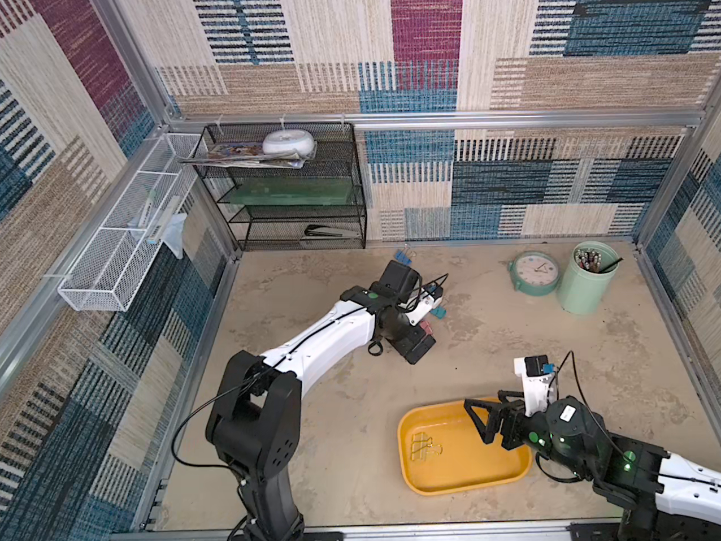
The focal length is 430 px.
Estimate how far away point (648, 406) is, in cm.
92.0
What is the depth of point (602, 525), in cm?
77.3
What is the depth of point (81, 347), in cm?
71.3
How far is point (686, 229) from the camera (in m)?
1.073
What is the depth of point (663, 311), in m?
1.100
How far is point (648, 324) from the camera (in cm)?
106.3
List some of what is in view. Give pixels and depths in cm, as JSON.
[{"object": "pens in cup", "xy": [591, 261], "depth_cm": 95.1}, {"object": "mint green alarm clock", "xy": [531, 273], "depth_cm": 112.5}, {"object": "black mesh desk shelf", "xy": [279, 186], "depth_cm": 104.8}, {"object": "white round tape dispenser", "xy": [283, 143], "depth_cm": 90.8}, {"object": "mint green pen cup", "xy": [583, 286], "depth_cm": 99.0}, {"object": "magazines on shelf top", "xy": [245, 154], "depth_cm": 93.3}]
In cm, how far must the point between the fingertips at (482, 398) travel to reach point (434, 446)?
18.3
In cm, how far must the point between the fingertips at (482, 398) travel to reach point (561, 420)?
20.1
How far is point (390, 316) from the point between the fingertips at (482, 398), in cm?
23.1
